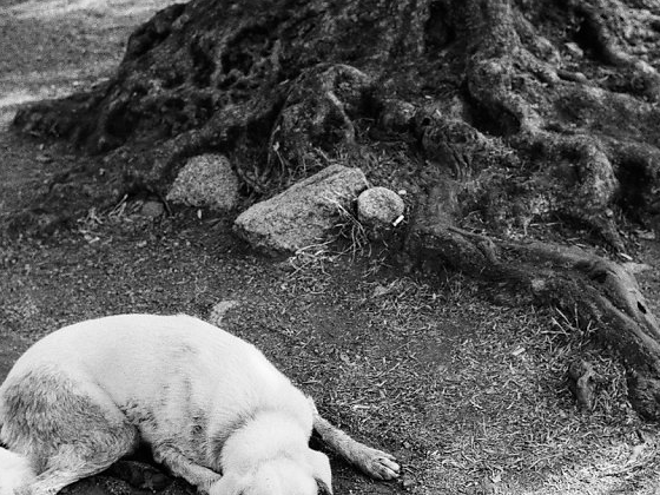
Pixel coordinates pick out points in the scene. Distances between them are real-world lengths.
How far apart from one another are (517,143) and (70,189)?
394 centimetres

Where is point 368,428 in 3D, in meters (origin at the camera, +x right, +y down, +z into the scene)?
(0.23, 1.09, 5.23)

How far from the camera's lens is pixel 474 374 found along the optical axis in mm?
5469

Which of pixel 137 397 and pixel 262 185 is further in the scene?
pixel 262 185

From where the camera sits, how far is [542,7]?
831 centimetres

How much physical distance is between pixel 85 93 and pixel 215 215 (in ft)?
9.29

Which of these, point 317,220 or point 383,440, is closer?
point 383,440

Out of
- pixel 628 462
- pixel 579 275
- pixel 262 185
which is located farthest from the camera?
pixel 262 185

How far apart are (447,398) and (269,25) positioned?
4708mm

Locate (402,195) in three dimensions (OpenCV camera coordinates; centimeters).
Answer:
(57, -41, 689)

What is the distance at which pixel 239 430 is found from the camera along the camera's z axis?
188 inches

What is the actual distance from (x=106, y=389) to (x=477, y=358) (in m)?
2.31

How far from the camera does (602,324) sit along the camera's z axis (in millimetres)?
5423

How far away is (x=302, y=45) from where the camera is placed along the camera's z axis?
821 cm

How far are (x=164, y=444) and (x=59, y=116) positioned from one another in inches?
205

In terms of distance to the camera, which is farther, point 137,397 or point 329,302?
point 329,302

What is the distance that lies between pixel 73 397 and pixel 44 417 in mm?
193

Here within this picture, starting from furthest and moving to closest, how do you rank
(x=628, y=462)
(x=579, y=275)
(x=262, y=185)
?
(x=262, y=185), (x=579, y=275), (x=628, y=462)

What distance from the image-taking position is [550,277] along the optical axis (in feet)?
19.2

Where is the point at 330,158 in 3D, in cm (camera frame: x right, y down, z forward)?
(1, -73, 727)

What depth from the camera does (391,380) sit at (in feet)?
18.2

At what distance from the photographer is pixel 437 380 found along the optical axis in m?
5.48

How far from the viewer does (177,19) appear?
9299mm
